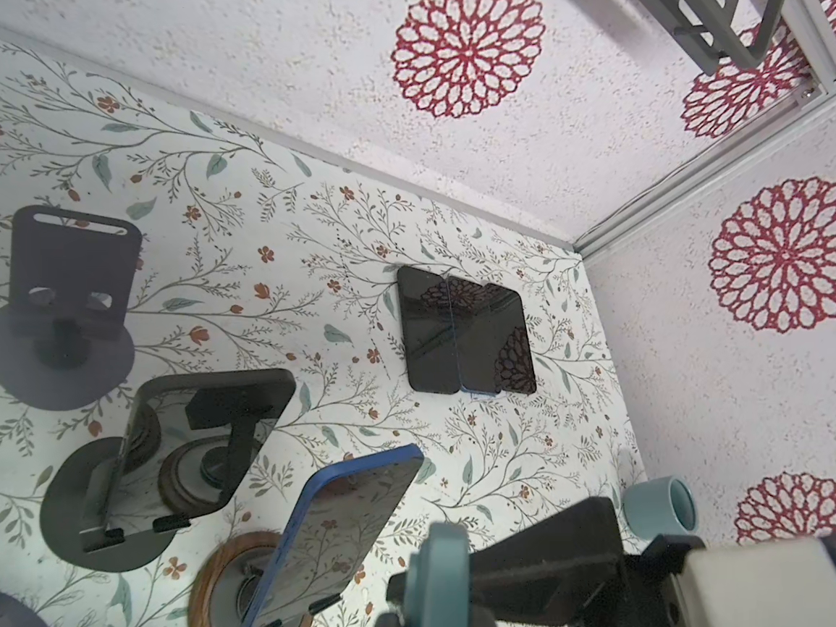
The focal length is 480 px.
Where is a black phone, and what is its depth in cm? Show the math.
Location: (424, 294)
Edges: (420, 269), (435, 392)
Apparent size = sqrt((435 - 420)**2 + (392 - 269)**2) = 124 px
True size ~ 14.3 cm
Depth = focal length * true size / apparent size = 480 * 14.3 / 124 = 55.4 cm
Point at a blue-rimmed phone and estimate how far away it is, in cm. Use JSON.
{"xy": [352, 493], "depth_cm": 24.2}
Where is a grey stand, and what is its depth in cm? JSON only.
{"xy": [53, 378], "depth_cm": 33.0}
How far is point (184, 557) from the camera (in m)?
0.34
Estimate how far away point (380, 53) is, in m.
0.52
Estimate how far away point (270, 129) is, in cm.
54.0
